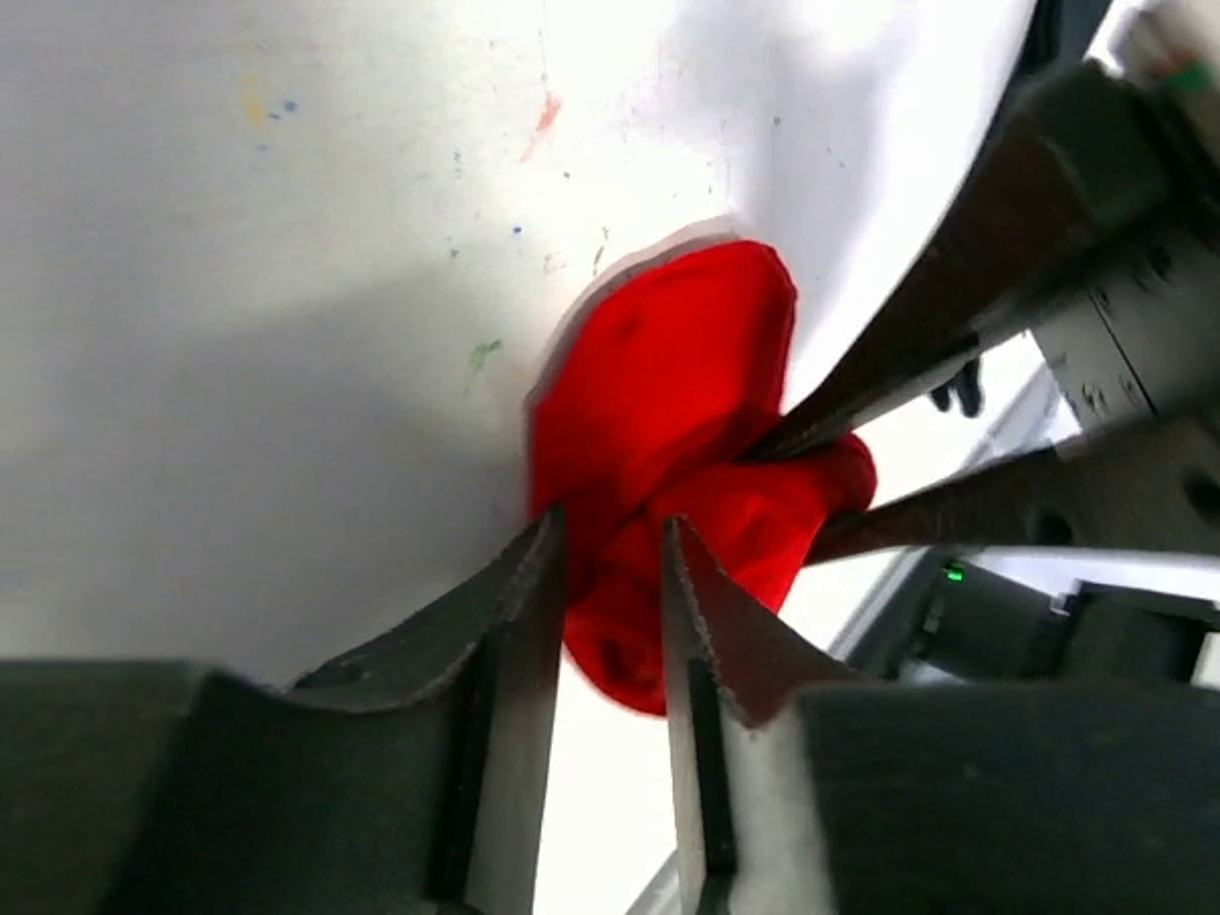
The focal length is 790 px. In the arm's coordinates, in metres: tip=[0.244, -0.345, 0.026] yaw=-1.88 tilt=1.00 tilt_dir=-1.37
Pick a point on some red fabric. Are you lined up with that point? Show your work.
Red fabric: pixel (671, 378)
Going straight down, the gripper lands at: (577, 514)
Gap right in the image ≈ 0.028 m
Gap up in the image ≈ 0.021 m
Image right, in the arm's axes = (cos(yaw), sin(yaw)) = (cos(-1.88), sin(-1.88)) = (-0.304, -0.953)
Image up, in the arm's axes = (-sin(yaw), cos(yaw)) = (0.953, -0.304)
Move = gap right × image right + gap up × image up = 0.028 × (-0.304, -0.953) + 0.021 × (0.953, -0.304) = (0.012, -0.033) m
Target = tip + move = (0.244, -0.345) + (0.012, -0.033) = (0.256, -0.378) m
Length of the move = √(0.012² + (-0.033)²) = 0.035 m
Lined up (within 0.02 m)? 0.035 ≥ 0.02, so no
